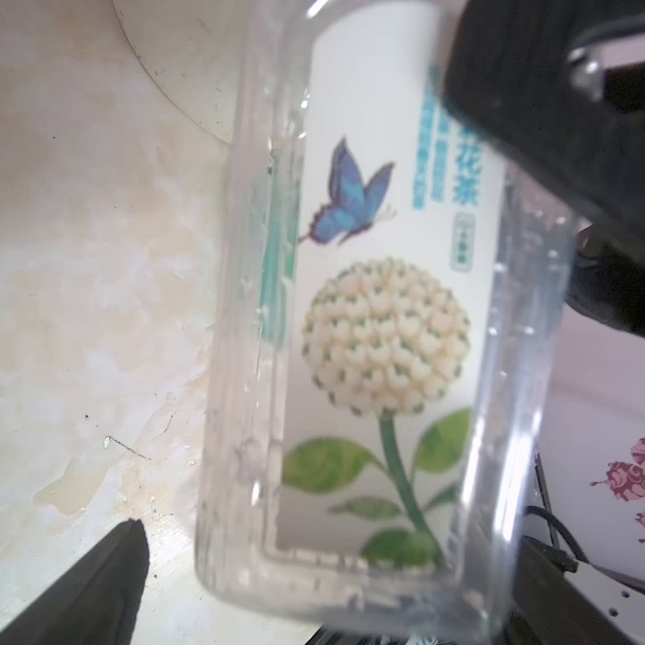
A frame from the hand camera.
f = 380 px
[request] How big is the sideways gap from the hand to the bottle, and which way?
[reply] Estimate: 14 millimetres right.
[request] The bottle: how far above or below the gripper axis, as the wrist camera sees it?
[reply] That's 71 millimetres up, gripper frame.
